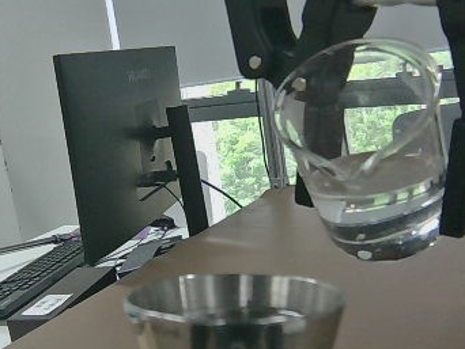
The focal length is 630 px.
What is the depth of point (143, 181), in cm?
115.3
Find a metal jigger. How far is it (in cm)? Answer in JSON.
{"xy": [234, 346], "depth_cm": 11.4}
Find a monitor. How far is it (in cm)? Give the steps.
Pixel: (125, 116)
Opposite edges: (113, 51), (144, 227)
Apparent span = √((144 − 113)² + (227 − 51)²) = 179 px
Physical span ≈ 31.3 cm
Distance from the camera = focal length × physical span / apparent span = 630 × 31.3 / 179 = 110.2 cm
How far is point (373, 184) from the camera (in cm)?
18.7
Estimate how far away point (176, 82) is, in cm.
137.0
